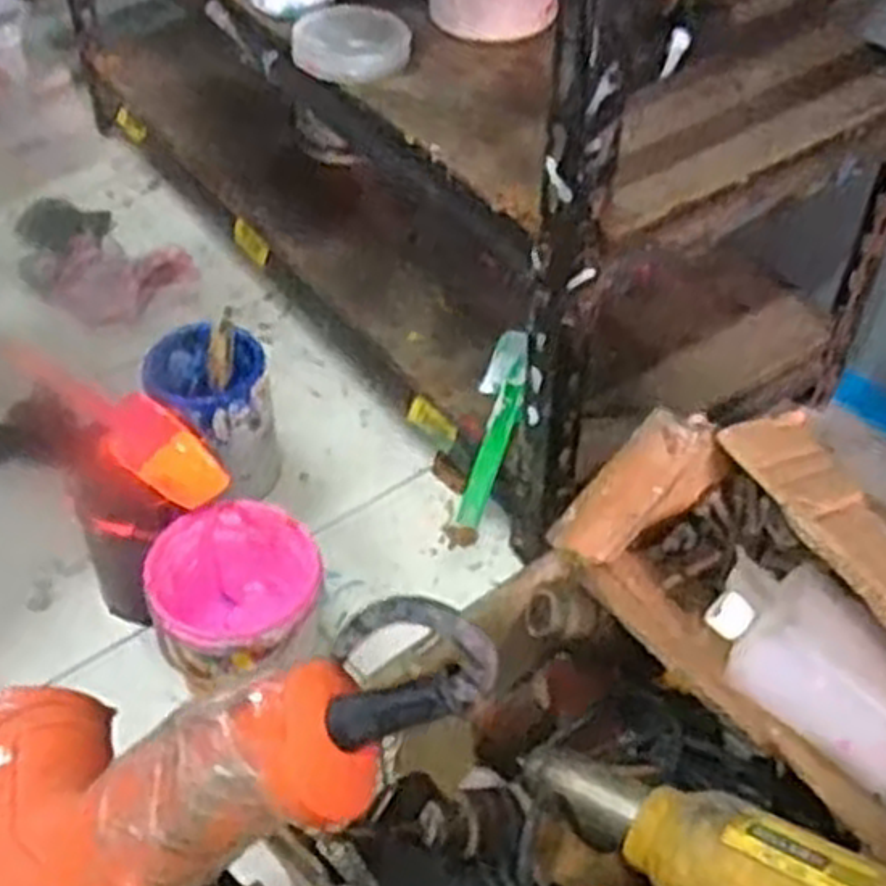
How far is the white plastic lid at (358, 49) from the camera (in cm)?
90.4
